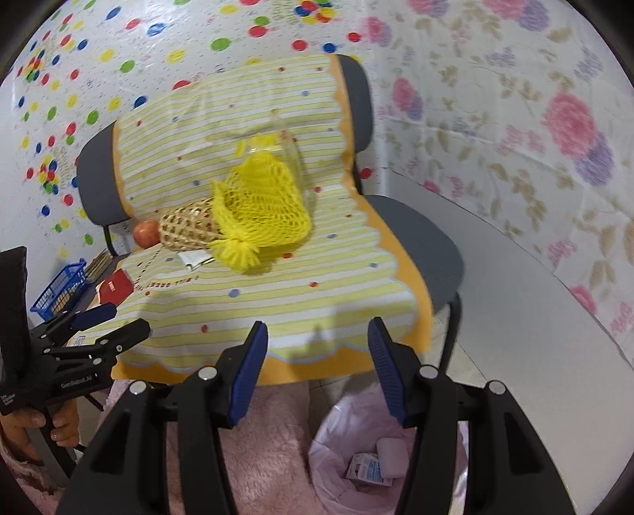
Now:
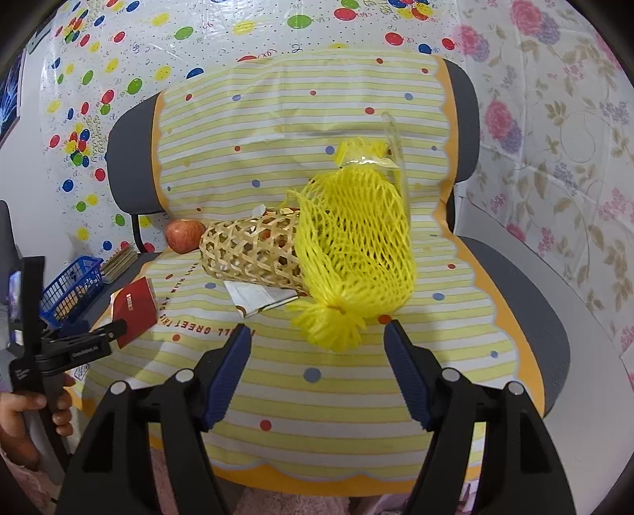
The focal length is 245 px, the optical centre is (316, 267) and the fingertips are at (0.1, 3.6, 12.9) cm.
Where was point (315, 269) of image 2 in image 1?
[222, 219]
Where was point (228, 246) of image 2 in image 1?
[176, 223]
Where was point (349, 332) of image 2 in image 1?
[246, 253]
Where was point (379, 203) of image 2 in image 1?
[273, 177]
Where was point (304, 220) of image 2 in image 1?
[216, 194]
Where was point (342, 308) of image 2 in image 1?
[240, 239]
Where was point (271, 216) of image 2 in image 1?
[203, 200]
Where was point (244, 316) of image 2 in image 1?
[191, 270]
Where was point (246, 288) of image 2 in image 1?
[193, 253]
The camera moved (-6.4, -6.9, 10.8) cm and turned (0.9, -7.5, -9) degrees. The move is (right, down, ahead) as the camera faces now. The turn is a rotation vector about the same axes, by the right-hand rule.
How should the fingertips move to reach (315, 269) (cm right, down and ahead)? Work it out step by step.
In image 1: (222, 219)
Lens distortion: too large to triangulate
Depth by eye ~ 18.1 cm
Right of the camera = (x - centre x) * depth / focal length = (315 - 316) * 18.1 / 245 = -0.1 cm
Down from the camera = (y - centre y) * depth / focal length = (269 - 267) * 18.1 / 245 = 0.1 cm
From the fingertips = (right, down, depth) - fingertips = (-0.1, 0.1, 18.1) - (0.1, 3.6, 12.9) = (-0.2, -3.5, 5.2) cm
Between the fingers? no
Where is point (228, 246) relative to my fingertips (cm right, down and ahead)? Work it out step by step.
In image 1: (176, 223)
Lens distortion: too large to triangulate
Depth by eye ~ 24.4 cm
Right of the camera ~ -9.2 cm
Down from the camera ~ -2.2 cm
From the fingertips = (right, down, depth) - fingertips = (-9.2, -2.2, 24.4) - (0.1, 3.6, 12.9) = (-9.3, -5.8, 11.5) cm
Between the fingers? no
